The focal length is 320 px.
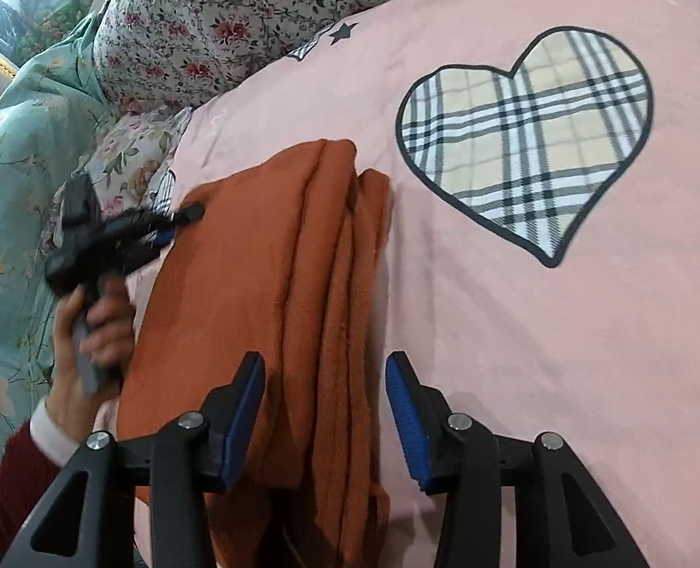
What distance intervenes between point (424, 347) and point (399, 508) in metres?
0.078

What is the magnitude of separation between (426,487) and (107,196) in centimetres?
71.1

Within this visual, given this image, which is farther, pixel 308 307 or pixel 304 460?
pixel 308 307

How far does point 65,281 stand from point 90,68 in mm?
657

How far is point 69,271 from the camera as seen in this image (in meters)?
0.200

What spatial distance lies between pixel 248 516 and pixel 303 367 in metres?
0.069

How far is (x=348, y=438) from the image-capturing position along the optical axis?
4.91 inches

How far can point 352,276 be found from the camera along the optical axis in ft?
0.523

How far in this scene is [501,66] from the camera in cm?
18.9

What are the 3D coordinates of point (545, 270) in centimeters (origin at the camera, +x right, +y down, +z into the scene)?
(9.1, -0.6, 13.0)

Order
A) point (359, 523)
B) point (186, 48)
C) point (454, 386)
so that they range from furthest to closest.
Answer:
1. point (186, 48)
2. point (454, 386)
3. point (359, 523)

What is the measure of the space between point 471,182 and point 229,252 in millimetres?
156

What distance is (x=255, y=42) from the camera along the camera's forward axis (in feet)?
1.275

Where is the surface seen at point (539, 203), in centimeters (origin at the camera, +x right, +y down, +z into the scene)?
(10.1, -4.1, 14.6)

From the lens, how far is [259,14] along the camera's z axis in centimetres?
33.7

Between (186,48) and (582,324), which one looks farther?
(186,48)

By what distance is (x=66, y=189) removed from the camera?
0.221 metres

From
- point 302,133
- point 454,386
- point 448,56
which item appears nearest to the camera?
point 454,386

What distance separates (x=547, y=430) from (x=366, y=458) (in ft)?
0.244

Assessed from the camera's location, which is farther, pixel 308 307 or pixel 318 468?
pixel 308 307

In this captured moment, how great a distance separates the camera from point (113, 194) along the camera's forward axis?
0.511m

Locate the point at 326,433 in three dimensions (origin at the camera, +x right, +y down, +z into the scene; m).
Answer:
(-0.009, 0.060, 0.121)

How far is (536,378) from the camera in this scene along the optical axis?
111 mm
